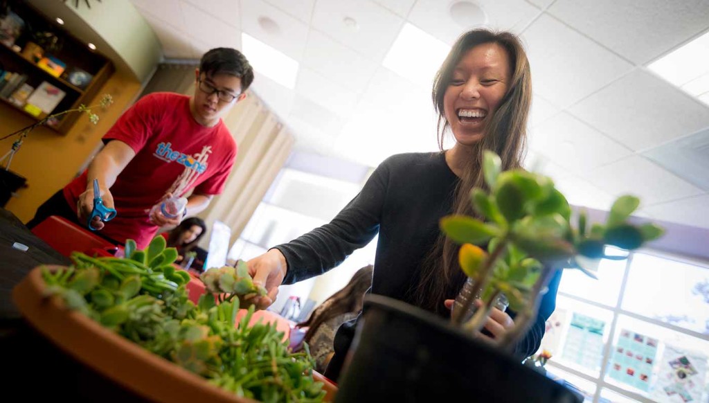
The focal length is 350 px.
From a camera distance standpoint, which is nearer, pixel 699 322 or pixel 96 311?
pixel 96 311

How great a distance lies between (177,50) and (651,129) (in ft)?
16.5

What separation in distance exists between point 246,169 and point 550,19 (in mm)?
3925

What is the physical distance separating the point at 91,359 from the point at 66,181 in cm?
505

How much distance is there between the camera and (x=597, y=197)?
3.89 m

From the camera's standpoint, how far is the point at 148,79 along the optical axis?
4.66 meters

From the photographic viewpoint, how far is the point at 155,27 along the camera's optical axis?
412 cm

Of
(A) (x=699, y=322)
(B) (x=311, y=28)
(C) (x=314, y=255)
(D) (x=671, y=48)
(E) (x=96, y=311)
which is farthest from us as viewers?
(A) (x=699, y=322)

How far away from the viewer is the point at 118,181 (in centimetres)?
161

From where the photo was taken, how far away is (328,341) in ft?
5.86

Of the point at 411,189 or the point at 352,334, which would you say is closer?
the point at 352,334

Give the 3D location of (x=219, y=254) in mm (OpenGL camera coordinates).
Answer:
(-918, -359, -2352)

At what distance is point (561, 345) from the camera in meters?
4.33

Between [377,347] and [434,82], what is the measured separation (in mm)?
957

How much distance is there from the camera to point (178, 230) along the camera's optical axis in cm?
322

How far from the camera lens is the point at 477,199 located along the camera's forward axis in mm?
262

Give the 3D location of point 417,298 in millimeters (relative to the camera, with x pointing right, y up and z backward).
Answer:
(136, -211, -751)

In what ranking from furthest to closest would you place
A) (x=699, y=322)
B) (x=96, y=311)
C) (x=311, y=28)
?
(x=699, y=322) → (x=311, y=28) → (x=96, y=311)

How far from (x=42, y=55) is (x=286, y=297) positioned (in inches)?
163

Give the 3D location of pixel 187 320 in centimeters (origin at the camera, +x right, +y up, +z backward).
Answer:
(-17, -12, -35)

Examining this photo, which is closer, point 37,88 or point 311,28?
point 311,28

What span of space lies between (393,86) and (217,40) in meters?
2.04

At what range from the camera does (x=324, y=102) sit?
163 inches
